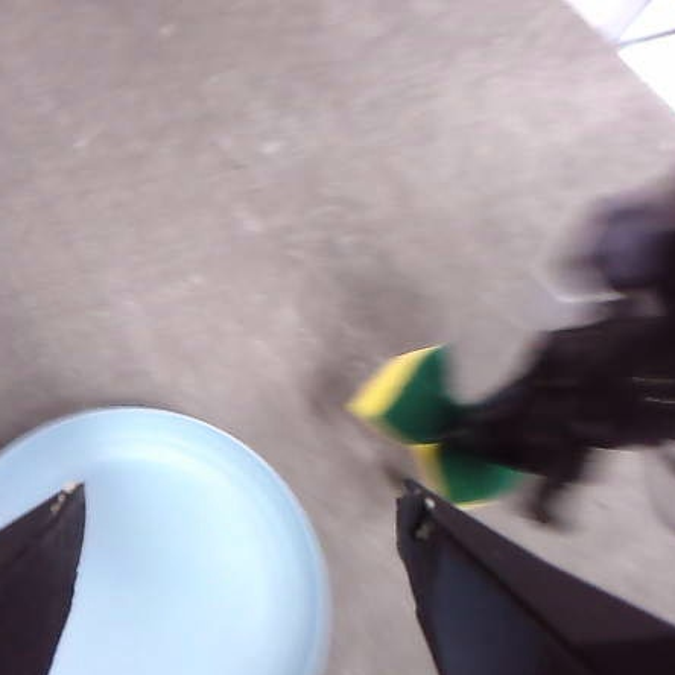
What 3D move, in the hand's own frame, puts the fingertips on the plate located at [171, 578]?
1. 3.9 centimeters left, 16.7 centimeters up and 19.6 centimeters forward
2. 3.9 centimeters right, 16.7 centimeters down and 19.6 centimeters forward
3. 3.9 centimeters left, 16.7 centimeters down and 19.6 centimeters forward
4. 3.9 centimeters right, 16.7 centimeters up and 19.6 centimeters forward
3.
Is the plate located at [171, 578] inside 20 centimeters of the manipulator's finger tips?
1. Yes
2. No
2.
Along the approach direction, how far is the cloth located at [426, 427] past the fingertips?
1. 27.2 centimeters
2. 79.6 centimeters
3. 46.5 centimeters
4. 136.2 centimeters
1.
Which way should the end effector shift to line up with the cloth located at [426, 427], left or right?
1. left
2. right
2.
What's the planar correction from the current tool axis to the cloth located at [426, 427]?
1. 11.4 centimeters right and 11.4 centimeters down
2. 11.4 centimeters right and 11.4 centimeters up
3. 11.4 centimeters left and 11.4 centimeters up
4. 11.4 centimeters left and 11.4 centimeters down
1.
